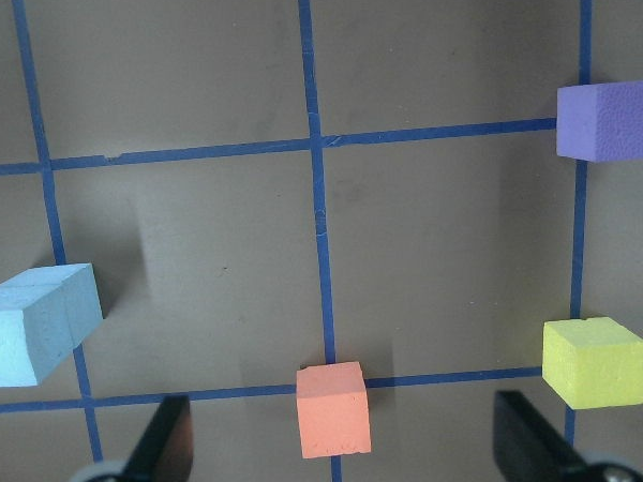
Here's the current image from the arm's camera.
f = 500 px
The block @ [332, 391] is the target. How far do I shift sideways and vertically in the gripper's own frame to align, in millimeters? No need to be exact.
14 millimeters right; 118 millimeters down
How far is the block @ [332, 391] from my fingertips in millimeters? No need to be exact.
290 millimeters
